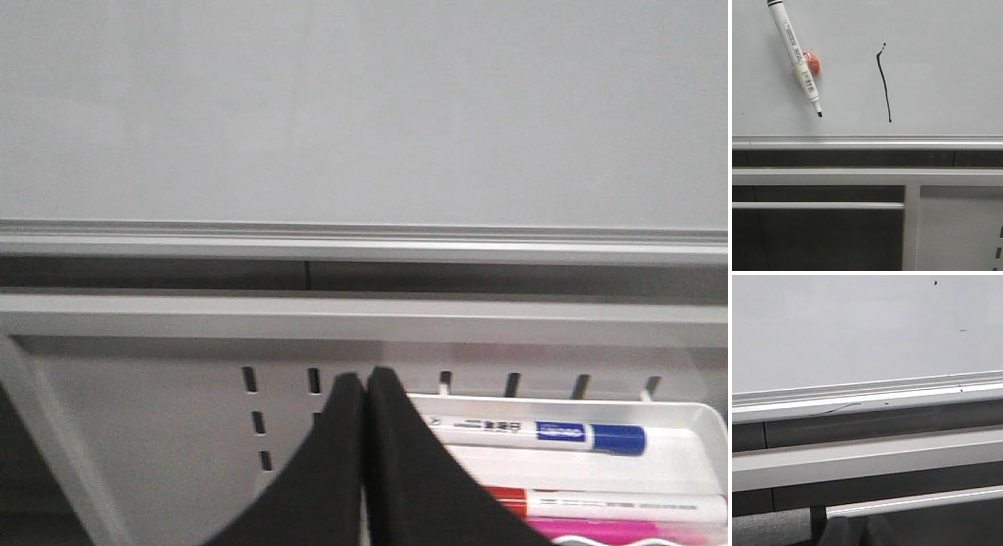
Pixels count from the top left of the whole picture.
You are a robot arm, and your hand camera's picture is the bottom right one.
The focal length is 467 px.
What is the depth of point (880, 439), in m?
0.302
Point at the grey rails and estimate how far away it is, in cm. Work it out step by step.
Position in the image: (838, 458)
Edges: (854, 442), (858, 477)
Apparent size = √((858 - 854)² + (477 - 442)²) = 35 px
True size ≈ 2.3 cm
Distance = focal length · true size / apparent size = 467 · 2.3 / 35 = 30.7 cm
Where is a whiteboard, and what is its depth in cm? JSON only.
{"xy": [791, 294], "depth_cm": 23.1}
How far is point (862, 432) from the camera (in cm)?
29.5
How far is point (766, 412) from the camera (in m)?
0.262
